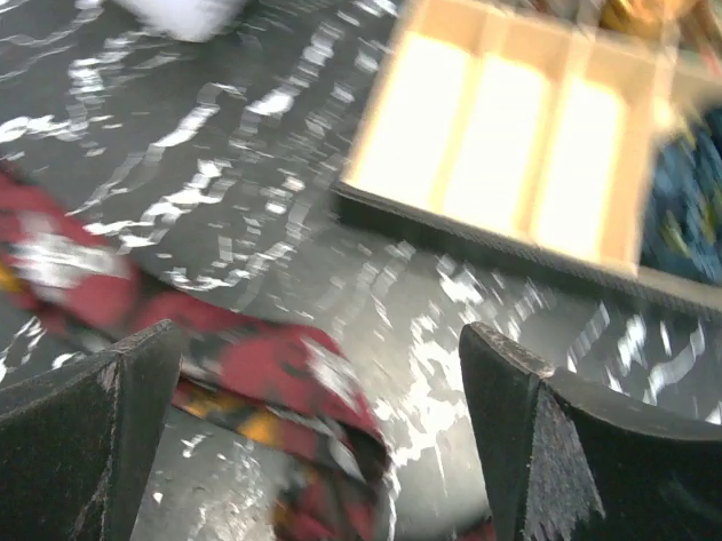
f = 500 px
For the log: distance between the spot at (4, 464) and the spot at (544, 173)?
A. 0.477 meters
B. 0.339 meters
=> B.
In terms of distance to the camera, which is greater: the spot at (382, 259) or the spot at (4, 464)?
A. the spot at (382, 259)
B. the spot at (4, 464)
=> A.
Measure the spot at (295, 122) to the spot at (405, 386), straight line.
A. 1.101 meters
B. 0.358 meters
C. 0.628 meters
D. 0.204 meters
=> D.
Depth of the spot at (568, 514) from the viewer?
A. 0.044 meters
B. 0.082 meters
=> B.
